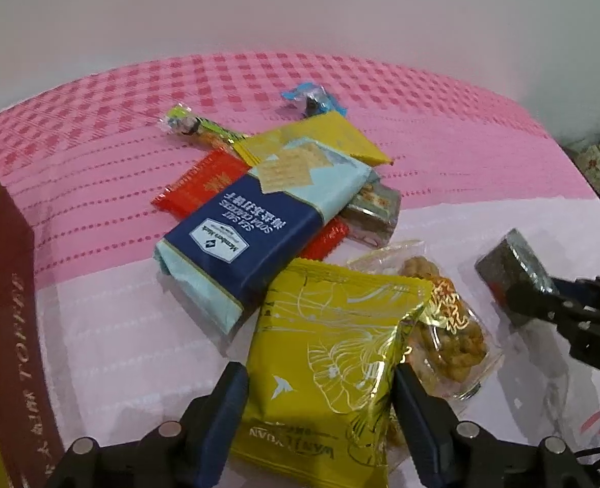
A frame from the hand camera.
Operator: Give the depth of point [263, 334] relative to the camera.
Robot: That's 0.117 meters.
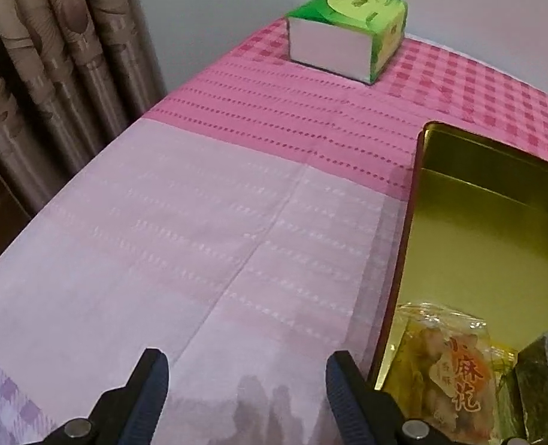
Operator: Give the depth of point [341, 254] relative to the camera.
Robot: That's 0.229 meters.
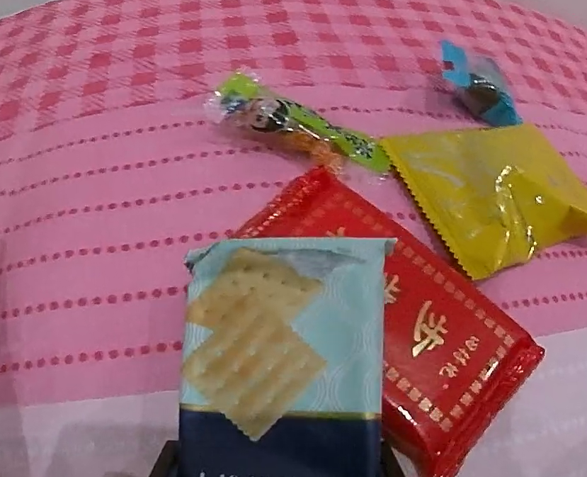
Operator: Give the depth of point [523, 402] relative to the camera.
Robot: That's 0.129 meters.
